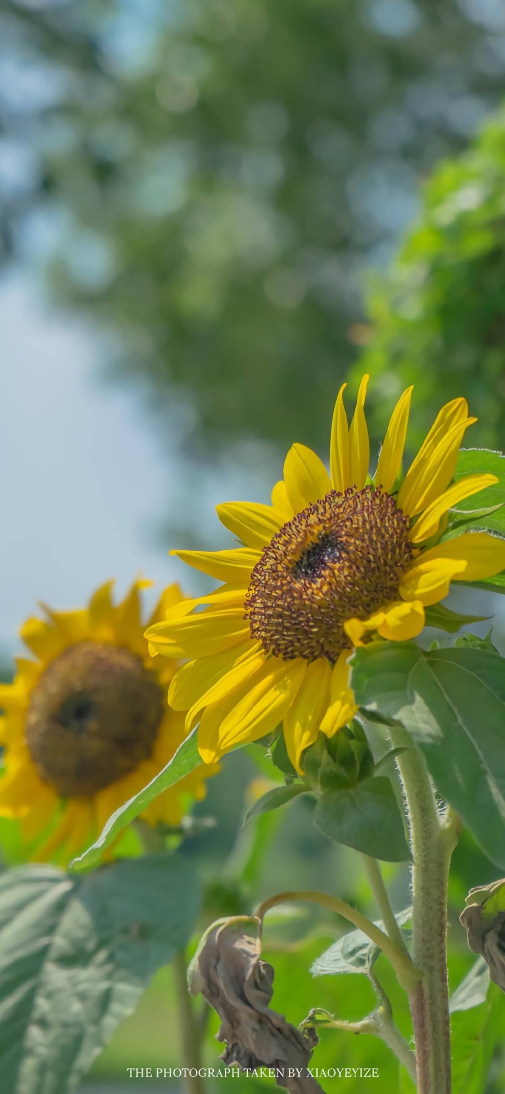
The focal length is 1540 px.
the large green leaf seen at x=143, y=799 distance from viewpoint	72.6 cm
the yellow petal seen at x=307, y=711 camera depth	68.3 cm
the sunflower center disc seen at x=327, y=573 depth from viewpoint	73.0 cm
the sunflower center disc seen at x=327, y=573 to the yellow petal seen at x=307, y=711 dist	7.7 cm
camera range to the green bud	68.5 cm
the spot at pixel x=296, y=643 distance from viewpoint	71.7 cm
